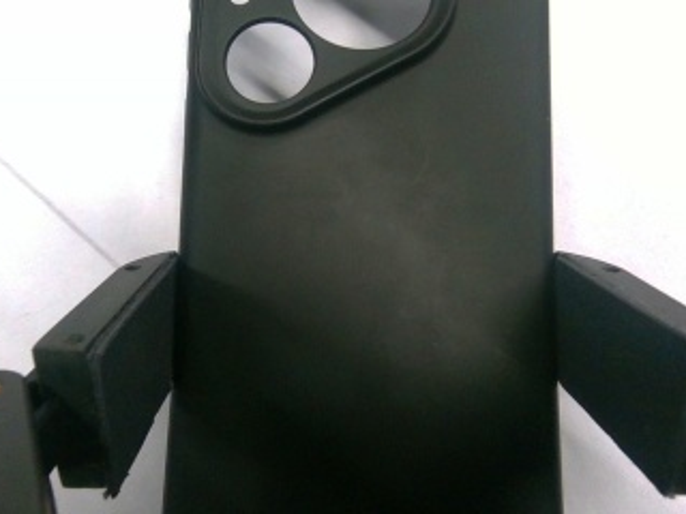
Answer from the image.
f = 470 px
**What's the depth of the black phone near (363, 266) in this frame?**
87 mm.

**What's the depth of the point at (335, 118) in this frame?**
88 mm.

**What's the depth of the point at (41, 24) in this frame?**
119 mm.

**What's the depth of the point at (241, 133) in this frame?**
89 mm.

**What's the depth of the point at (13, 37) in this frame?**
119 mm.

